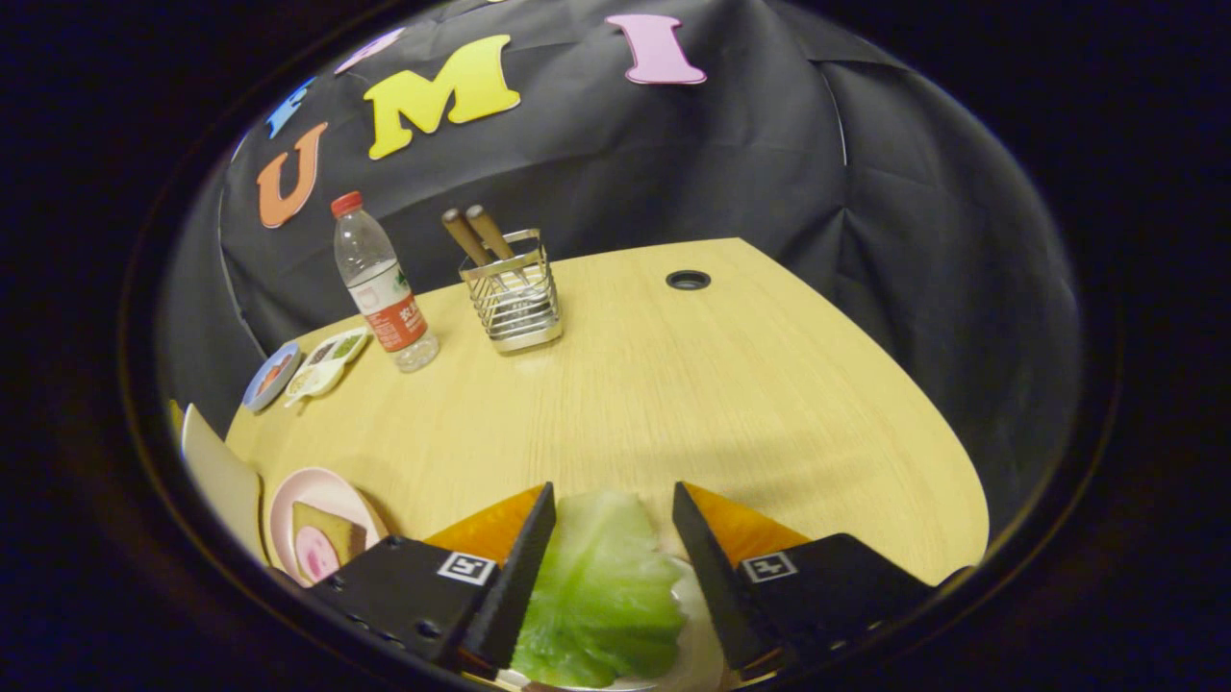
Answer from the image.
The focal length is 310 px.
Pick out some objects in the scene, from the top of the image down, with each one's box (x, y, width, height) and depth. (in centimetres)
wooden handled utensil: [465, 205, 65, 81], 18.2 cm
wooden handled utensil: [441, 209, 49, 57], 16.8 cm

